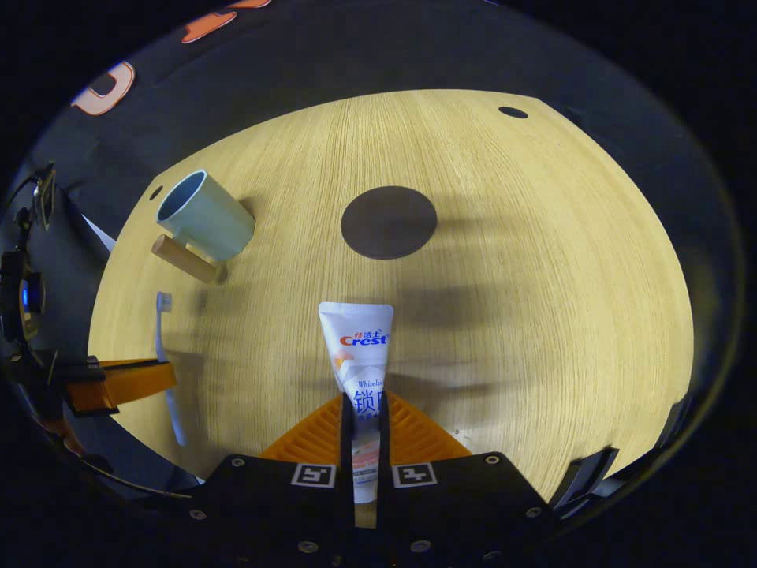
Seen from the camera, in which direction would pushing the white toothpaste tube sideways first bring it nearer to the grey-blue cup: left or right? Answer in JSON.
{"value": "left"}
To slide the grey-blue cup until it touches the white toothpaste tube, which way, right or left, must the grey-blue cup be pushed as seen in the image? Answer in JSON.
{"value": "right"}
